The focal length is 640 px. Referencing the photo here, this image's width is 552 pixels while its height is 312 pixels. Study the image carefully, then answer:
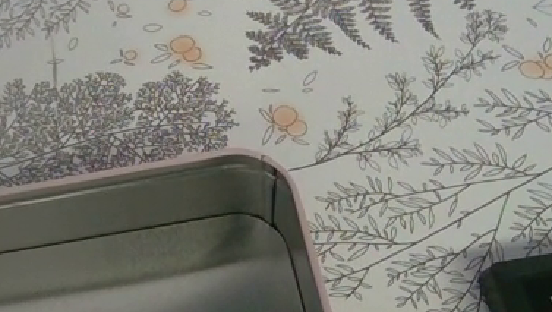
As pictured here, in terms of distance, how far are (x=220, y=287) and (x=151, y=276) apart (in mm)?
26

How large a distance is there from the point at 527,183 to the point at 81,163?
176 mm

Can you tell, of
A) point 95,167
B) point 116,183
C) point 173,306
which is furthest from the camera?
point 95,167

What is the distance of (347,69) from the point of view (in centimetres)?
28.4

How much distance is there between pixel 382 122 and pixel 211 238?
86mm

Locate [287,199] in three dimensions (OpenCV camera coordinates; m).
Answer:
(0.003, 0.014, 0.202)

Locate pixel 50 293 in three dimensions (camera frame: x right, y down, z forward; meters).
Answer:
(-0.086, 0.053, 0.232)

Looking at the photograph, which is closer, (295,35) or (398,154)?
(398,154)

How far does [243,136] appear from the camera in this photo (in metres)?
0.267

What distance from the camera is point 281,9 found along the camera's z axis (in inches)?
11.77

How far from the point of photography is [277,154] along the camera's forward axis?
0.863 feet

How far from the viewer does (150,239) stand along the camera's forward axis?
0.769 ft

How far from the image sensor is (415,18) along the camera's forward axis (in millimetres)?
297

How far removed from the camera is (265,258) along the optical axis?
0.796 feet

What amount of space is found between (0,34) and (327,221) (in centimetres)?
17.9

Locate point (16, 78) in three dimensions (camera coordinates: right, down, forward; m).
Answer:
(-0.120, -0.036, 0.278)

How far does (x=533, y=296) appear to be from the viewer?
0.224 metres

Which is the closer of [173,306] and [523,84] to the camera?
[173,306]

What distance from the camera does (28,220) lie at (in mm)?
201

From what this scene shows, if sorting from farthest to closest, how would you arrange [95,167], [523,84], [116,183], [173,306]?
[523,84] → [95,167] → [173,306] → [116,183]

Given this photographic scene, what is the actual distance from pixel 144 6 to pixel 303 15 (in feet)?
0.249

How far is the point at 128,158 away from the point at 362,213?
0.096 meters
